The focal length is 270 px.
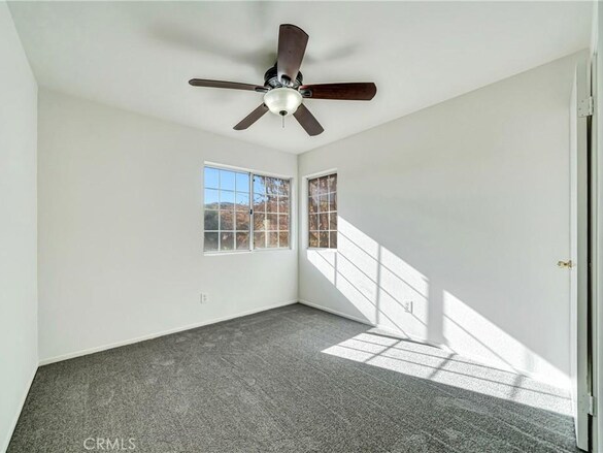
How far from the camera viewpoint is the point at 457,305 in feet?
8.73

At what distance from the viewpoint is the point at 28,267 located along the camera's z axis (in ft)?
6.66

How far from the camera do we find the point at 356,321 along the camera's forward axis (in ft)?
11.8

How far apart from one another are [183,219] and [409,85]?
280 centimetres

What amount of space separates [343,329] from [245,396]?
64.5 inches

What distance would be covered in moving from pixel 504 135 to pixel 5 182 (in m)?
3.65

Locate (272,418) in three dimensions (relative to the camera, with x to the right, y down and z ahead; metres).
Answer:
(-0.19, 1.24, 1.73)

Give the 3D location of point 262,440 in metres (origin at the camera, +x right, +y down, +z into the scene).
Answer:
(-0.23, 1.24, 1.55)

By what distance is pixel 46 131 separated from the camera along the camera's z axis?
2397 millimetres

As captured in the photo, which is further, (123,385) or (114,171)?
(114,171)

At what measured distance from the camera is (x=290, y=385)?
210cm

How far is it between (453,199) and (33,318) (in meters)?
3.91

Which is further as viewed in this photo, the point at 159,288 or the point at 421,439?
the point at 159,288

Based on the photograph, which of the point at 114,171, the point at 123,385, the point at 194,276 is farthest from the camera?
the point at 194,276

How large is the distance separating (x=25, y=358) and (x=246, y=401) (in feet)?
5.46

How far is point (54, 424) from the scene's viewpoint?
1652mm

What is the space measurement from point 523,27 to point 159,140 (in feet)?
11.0

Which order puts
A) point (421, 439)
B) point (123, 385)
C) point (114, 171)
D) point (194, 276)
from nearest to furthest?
1. point (421, 439)
2. point (123, 385)
3. point (114, 171)
4. point (194, 276)

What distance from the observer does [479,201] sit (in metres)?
2.53

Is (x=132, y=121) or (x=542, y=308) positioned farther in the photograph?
(x=132, y=121)

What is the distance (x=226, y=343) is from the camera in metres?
2.85

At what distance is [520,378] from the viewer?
223 cm

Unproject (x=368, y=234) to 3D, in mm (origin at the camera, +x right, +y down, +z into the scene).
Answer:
(855, 107, 3474)
